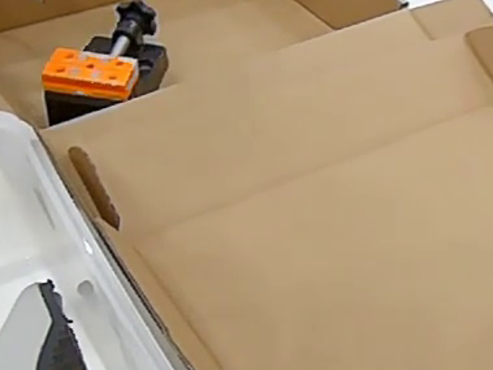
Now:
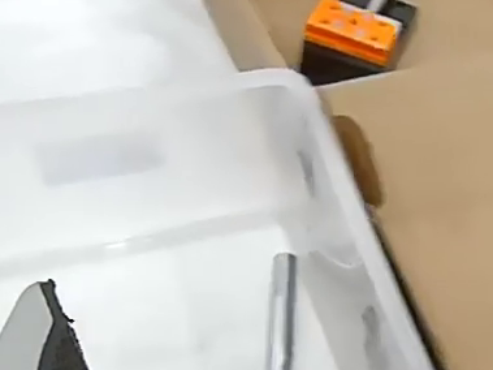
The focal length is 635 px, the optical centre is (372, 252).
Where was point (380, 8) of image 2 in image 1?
[123, 52]
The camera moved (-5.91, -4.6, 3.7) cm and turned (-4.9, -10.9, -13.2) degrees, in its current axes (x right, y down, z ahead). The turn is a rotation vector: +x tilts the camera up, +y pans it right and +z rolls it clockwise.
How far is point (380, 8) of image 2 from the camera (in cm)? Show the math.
Same point in image 1: (123, 52)
Lens distortion: small
Without the rotation = (123, 52) rotated by (4.9, 10.9, 13.2) degrees = (304, -36)
Disparity in x = 304 − 380 = -76 px
Pixels from centre = 304 − 372 = -68 px
Depth = (focal length × move right − pixels from centre × move ahead) / disparity = (635 × (-5.91) − (-68) × 3.7) / (-76) = (-3752.85 − (-251.6)) / (-76) = -3501.25 / (-76) = 46.1 cm
